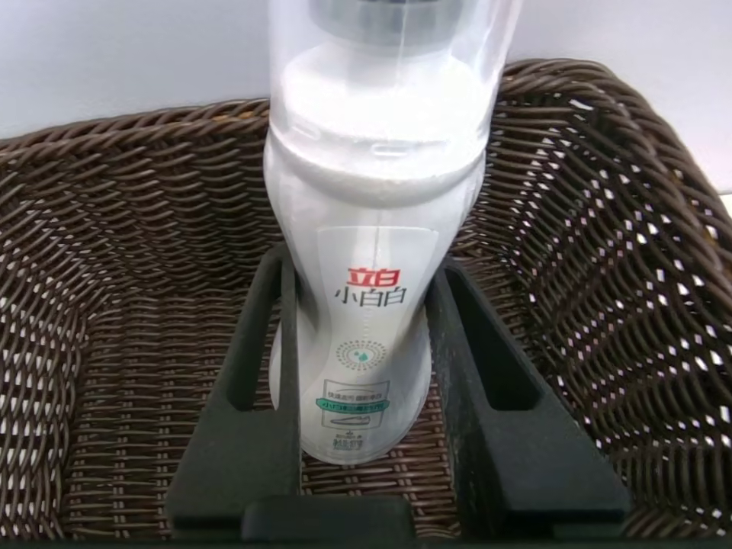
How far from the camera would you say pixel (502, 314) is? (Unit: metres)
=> 0.254
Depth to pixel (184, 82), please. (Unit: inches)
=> 7.7
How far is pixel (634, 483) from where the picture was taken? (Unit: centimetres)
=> 18.3
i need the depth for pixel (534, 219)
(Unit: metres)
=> 0.237
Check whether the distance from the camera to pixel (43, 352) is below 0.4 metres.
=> Yes.
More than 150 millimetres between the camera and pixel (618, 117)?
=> Yes.
